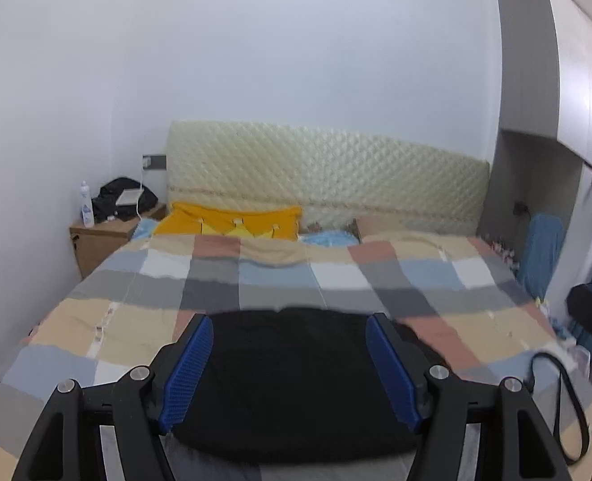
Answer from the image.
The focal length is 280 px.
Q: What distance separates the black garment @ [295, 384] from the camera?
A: 38.7 cm
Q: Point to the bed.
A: [125, 335]
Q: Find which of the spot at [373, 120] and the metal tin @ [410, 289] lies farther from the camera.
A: no metal tin visible
